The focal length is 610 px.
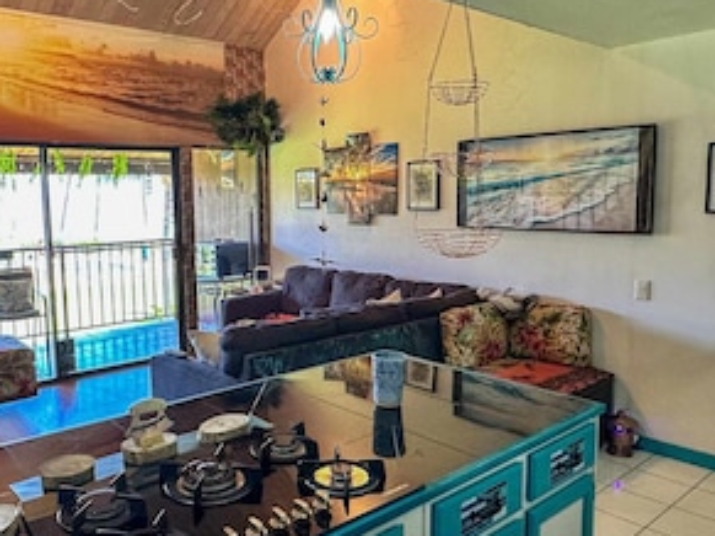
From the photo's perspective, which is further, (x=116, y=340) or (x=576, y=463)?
(x=116, y=340)

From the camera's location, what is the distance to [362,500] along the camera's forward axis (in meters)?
1.36

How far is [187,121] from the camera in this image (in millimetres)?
6057

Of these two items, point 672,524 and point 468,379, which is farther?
point 672,524

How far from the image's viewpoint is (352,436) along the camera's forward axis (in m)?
1.75

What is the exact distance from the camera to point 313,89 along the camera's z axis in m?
6.06

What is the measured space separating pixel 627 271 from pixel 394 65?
2.55 meters

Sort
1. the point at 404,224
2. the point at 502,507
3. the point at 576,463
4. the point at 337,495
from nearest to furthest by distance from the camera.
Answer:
1. the point at 337,495
2. the point at 502,507
3. the point at 576,463
4. the point at 404,224

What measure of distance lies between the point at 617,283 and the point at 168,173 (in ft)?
14.4

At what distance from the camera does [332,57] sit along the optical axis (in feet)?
18.0

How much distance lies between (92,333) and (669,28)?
5.60 metres

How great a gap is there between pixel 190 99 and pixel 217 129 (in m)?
0.41

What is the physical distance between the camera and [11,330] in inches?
228

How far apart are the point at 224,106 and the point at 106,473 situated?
5.08 metres

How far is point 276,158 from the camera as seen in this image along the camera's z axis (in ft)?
21.7

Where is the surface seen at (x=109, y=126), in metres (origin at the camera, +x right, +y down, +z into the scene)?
(-2.34, -1.32, 5.48)

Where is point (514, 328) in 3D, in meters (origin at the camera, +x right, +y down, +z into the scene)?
(1.05, 0.41, 4.36)

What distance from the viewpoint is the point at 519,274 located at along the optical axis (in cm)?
454

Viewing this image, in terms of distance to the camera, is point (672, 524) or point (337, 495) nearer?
point (337, 495)

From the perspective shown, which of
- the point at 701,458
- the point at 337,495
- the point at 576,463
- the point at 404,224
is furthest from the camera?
the point at 404,224

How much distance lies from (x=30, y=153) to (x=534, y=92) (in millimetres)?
4270

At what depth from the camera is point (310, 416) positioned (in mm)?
1895

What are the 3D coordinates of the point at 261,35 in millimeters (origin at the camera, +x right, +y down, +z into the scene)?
(-1057, -2462, 6378)
